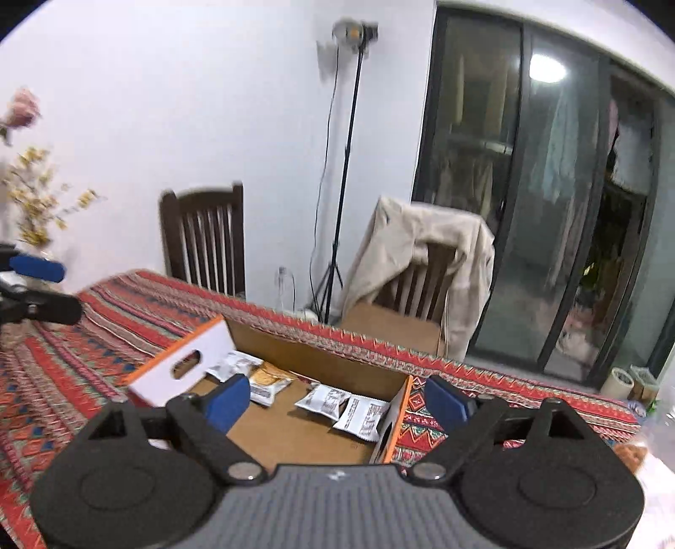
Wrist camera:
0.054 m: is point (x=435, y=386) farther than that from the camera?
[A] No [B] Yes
B
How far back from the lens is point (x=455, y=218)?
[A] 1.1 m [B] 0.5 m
A
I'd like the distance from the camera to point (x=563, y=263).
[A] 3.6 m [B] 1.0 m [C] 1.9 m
C
